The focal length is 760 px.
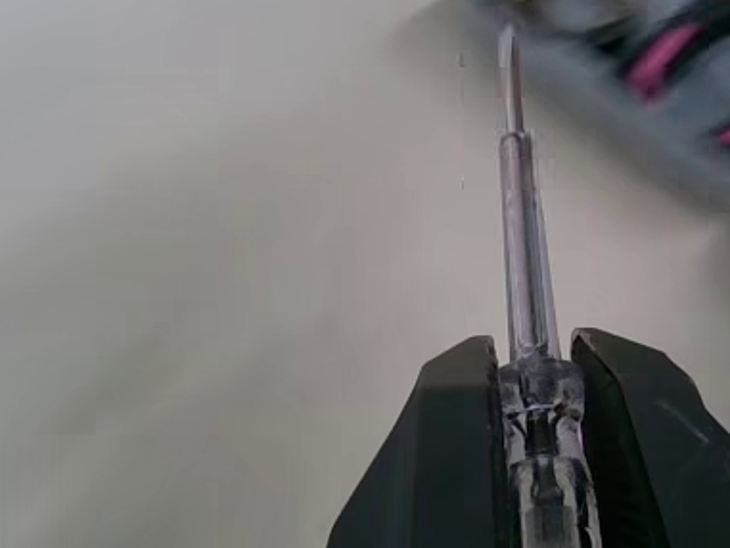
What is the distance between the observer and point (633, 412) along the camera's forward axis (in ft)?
0.234

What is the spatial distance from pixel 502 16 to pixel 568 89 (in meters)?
0.035

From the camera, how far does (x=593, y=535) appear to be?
7.4 cm

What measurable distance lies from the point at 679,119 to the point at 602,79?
2.6cm

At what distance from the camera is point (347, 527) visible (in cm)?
6.7

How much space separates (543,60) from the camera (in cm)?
21.9

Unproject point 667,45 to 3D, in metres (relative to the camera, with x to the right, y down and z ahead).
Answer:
(0.089, -0.067, 0.211)

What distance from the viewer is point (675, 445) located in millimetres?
67

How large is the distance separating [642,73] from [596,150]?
2.7 centimetres

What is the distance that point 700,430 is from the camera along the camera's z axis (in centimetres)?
6.8

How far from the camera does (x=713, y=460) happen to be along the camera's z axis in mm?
65

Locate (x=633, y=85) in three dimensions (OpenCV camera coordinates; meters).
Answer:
(0.077, -0.054, 0.209)

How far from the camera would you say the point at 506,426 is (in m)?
0.084

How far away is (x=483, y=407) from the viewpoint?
0.077 metres

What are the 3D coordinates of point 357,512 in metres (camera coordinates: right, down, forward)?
(-0.001, 0.022, 0.068)

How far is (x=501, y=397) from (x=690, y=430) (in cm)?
2.2
